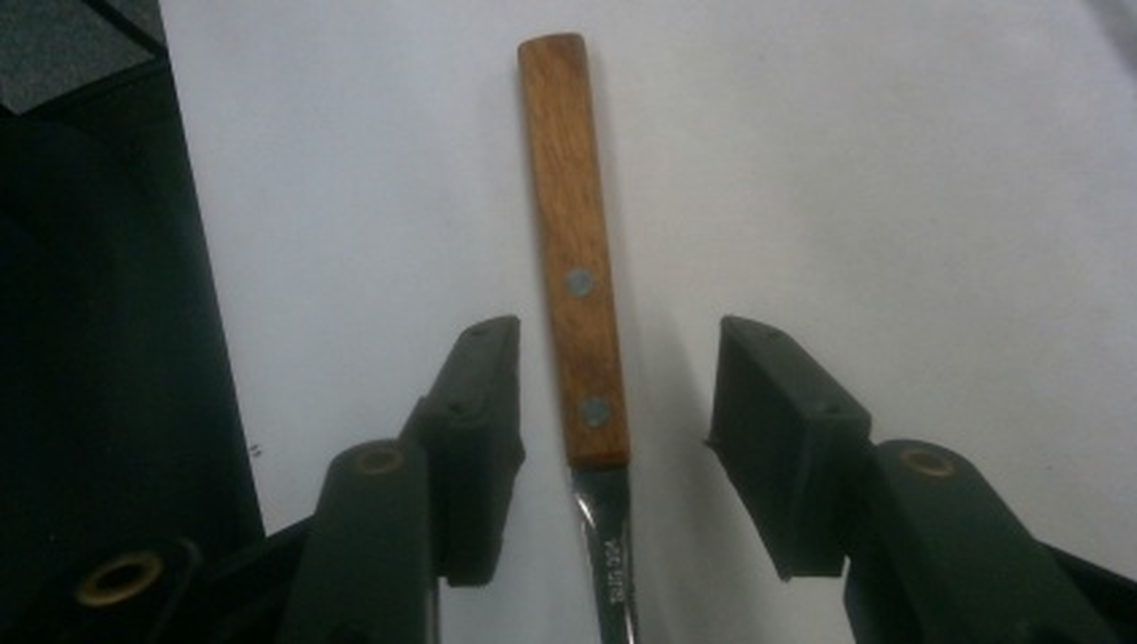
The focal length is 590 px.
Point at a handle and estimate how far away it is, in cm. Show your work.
Position in the image: (553, 57)
Endpoints: (550, 36), (599, 465)
Span in pixels = sqrt((599 - 550)^2 + (465 - 36)^2) = 432 px
Real span: about 9.8 cm
Distance from the camera = focal length * real span / span in pixels = 590 * 9.8 / 432 = 13.4 cm
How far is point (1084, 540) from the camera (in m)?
0.116
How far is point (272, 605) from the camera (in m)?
0.060
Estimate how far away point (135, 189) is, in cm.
20.2
